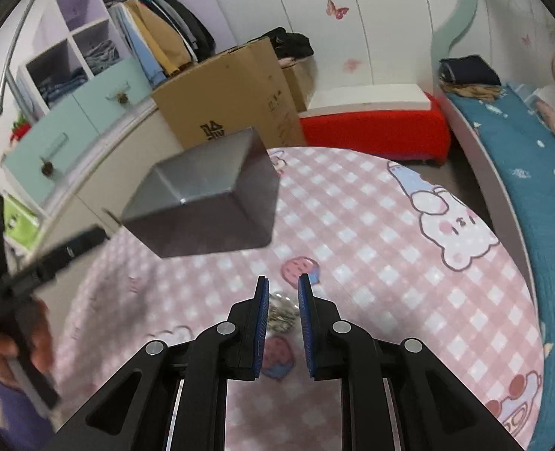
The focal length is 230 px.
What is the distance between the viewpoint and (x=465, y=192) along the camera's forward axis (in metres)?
0.91

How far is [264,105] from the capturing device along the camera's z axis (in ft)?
2.43

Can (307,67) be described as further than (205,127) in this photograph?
Yes

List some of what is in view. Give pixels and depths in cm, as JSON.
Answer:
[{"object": "pink-and-white checked cartoon cloth", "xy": [378, 242], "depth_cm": 16.8}]

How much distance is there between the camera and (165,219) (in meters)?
0.18

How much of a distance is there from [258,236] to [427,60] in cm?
145.8

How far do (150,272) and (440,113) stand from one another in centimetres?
128.5

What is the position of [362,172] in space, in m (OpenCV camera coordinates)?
(0.086, -0.054, 0.220)

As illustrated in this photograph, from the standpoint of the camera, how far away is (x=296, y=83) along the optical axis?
98.5 centimetres

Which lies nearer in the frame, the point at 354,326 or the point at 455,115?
the point at 354,326

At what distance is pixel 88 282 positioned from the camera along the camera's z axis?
0.918 feet

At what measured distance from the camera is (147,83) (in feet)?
2.72

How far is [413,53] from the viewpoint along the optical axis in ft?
2.83

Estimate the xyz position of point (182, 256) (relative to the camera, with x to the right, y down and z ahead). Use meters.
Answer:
(-0.103, 0.033, 0.234)

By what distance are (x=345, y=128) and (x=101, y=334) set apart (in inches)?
47.26

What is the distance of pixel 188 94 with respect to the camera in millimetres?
720

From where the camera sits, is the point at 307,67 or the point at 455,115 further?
the point at 307,67

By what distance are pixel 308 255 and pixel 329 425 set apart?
0.424ft
